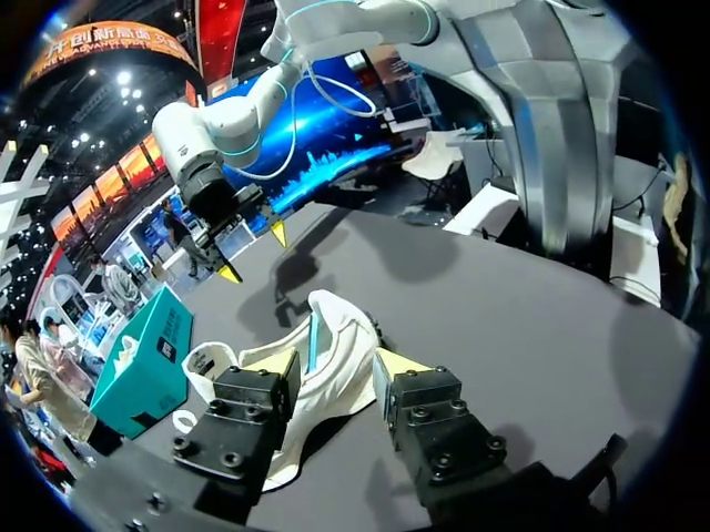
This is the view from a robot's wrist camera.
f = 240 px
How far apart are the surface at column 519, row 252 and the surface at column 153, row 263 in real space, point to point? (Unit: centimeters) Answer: Straight line: 656.8 cm.
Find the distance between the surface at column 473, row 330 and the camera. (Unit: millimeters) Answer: Somewhere near 239 mm.
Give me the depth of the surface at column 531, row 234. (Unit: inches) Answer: Estimated at 21.7 in.
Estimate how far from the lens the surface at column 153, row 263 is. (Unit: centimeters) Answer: Depth: 441.0 cm.
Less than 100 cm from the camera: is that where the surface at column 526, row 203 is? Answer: yes
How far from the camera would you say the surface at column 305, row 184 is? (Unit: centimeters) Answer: Close to 217.9 cm.
